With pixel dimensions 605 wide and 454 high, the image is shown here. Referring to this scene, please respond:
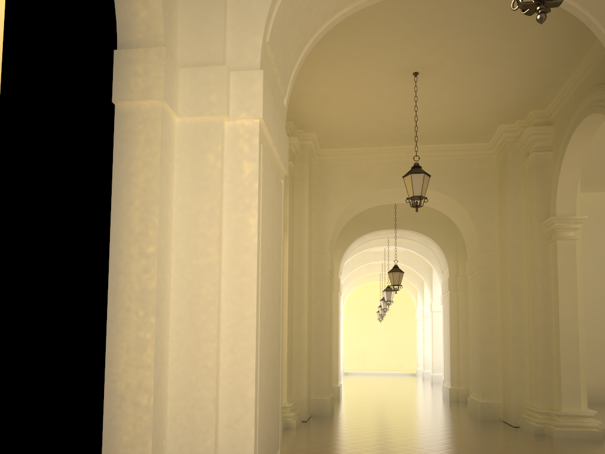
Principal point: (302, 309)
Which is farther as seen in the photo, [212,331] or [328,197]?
[328,197]

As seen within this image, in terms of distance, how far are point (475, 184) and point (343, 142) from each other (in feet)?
11.0

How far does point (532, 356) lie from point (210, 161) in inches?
353

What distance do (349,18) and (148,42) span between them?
15.4ft

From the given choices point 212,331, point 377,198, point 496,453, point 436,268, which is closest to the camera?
point 212,331

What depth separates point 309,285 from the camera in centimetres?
1235

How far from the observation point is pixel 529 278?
11071 mm

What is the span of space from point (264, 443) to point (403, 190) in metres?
9.76

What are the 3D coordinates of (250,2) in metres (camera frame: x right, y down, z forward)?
(-0.46, -2.68, 4.51)

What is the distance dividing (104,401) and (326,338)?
8.99 metres

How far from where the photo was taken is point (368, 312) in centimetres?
3915

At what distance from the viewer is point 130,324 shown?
4.00 meters

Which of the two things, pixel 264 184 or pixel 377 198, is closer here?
pixel 264 184

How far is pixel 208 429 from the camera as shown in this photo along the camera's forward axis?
164 inches

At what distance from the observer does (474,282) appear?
511 inches

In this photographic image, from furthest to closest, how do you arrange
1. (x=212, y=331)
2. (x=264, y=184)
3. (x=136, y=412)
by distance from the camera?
(x=264, y=184) → (x=212, y=331) → (x=136, y=412)

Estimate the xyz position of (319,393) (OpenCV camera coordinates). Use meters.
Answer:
(0.43, 2.06, 12.62)

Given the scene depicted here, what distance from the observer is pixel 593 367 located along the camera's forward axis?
16129 mm

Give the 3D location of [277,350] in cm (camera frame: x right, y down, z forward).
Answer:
(-26, 42, 532)

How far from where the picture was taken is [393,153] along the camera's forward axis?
1277 centimetres

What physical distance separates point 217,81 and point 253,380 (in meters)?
2.53

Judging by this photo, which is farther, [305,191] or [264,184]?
[305,191]

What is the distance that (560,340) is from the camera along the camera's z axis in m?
10.0
